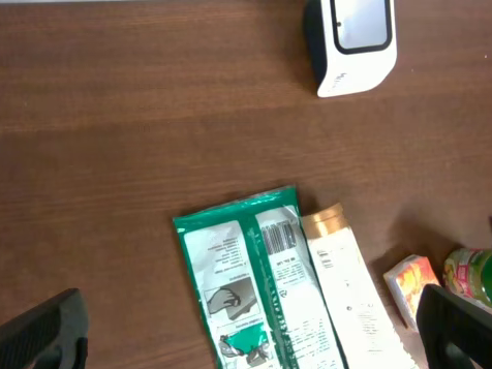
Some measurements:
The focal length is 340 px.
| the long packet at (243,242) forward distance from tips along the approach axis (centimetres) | 23.1 |
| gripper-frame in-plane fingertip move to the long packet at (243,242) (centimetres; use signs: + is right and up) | (-1.3, -14.3) |
